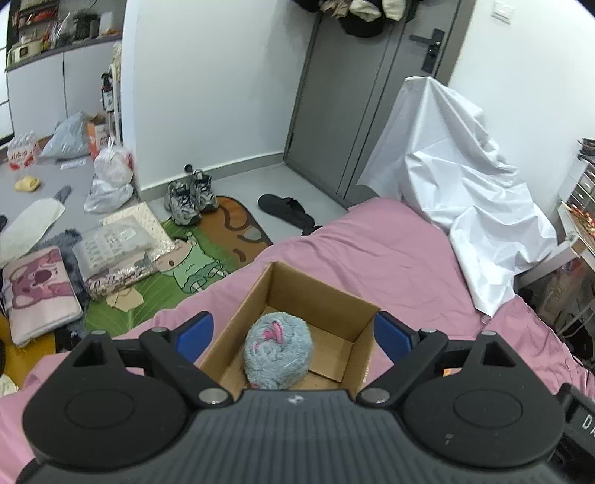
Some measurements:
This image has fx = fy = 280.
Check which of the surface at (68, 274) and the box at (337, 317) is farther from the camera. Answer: the surface at (68, 274)
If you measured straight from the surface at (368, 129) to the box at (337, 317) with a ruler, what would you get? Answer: approx. 111.1 centimetres
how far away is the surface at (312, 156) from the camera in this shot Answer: approx. 153.5 centimetres
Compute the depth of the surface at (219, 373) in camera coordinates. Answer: approx. 29.5 centimetres
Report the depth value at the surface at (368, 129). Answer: approx. 120.6 centimetres
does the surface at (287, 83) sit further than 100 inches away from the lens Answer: no
